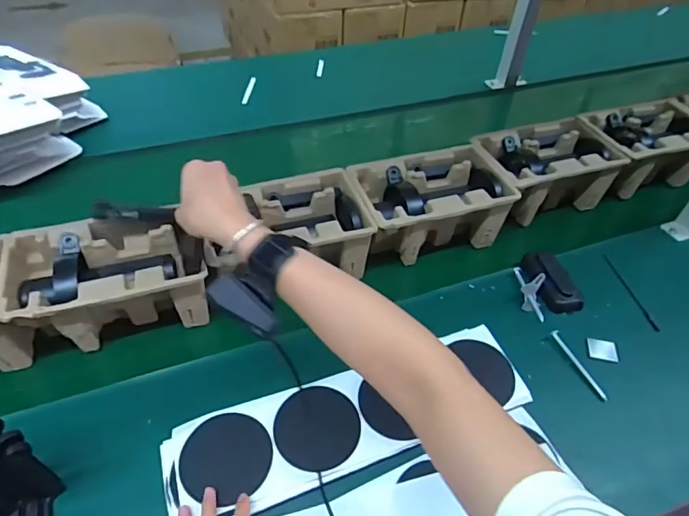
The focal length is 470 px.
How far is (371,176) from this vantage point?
28.48 inches

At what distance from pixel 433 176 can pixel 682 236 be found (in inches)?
17.37

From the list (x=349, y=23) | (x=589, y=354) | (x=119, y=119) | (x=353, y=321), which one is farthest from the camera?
(x=349, y=23)

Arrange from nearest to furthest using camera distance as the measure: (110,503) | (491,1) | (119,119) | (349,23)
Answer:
(110,503), (119,119), (349,23), (491,1)

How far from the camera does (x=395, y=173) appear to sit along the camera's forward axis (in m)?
0.714

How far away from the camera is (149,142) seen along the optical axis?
97.7 cm

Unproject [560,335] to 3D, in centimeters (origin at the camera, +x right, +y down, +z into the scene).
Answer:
(28.6, 10.3, 61.3)

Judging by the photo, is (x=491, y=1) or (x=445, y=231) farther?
(x=491, y=1)

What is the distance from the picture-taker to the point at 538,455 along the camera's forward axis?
29.0cm

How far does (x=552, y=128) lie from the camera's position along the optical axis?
32.65 inches

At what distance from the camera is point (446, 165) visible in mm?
735

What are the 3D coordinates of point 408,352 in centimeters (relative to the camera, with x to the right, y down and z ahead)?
(4.9, 7.2, 34.9)

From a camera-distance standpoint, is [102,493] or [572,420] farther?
[572,420]

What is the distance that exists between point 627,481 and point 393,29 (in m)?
1.814

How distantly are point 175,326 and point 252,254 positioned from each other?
0.948 feet

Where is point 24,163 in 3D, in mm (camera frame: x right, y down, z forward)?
(-554, -164, 816)

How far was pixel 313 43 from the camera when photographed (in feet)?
5.869

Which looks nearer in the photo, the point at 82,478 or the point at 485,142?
the point at 82,478

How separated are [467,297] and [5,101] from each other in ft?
2.819

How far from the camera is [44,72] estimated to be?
3.172 feet

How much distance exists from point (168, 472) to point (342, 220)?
1.244ft

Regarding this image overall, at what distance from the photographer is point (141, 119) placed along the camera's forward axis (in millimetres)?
1009

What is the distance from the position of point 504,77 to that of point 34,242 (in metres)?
1.036
